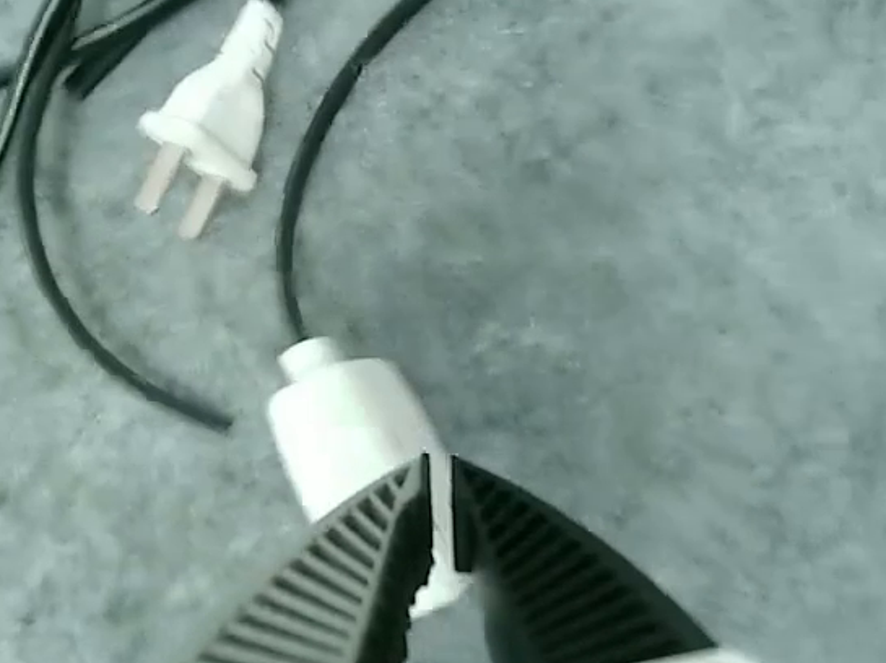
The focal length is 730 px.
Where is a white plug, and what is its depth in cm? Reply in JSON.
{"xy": [208, 125], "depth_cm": 15.3}
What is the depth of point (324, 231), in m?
0.17
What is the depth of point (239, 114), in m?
0.16
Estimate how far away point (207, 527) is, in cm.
16.3
